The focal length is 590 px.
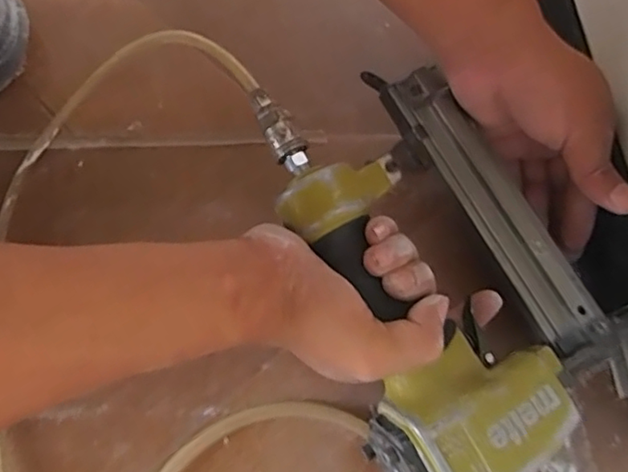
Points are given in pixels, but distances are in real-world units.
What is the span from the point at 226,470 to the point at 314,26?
351 mm

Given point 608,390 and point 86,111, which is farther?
point 86,111

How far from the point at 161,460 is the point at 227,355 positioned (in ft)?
0.238

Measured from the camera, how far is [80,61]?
489 millimetres

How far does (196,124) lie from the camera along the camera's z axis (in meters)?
0.448

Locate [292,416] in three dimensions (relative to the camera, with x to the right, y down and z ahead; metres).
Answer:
(-0.014, 0.110, 0.376)

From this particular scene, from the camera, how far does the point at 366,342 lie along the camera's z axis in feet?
0.999

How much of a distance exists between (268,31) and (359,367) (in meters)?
0.315

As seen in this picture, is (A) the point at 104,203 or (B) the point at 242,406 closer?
(B) the point at 242,406

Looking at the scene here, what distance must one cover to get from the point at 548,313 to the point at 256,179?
0.696 feet

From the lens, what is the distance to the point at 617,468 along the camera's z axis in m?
0.378

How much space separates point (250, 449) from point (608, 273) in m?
0.254

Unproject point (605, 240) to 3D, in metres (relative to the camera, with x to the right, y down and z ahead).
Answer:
(0.187, 0.001, 0.399)

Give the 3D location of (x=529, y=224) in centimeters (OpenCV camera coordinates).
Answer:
(13.2, -0.8, 37.7)

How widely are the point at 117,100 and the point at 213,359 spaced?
8.60 inches

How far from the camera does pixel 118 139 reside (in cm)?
44.8

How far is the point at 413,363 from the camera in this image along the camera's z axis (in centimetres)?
31.3

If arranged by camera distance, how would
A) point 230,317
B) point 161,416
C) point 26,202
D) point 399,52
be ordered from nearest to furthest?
1. point 230,317
2. point 161,416
3. point 26,202
4. point 399,52

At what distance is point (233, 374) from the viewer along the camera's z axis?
15.24 inches

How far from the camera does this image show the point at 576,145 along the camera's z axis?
1.183ft

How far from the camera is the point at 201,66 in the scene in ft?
1.534

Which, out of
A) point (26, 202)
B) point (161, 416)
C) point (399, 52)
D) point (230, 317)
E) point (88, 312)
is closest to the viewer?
point (88, 312)

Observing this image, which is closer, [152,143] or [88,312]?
[88,312]
